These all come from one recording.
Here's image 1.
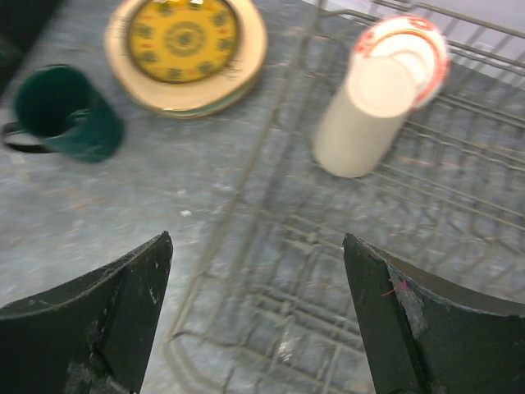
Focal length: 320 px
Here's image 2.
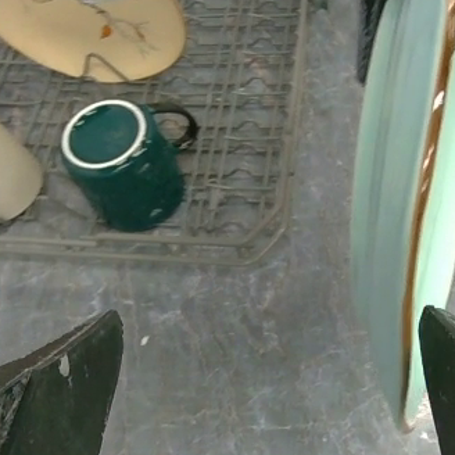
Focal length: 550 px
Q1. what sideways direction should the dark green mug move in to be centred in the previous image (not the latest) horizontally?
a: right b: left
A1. a

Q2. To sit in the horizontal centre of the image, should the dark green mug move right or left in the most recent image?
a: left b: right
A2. b

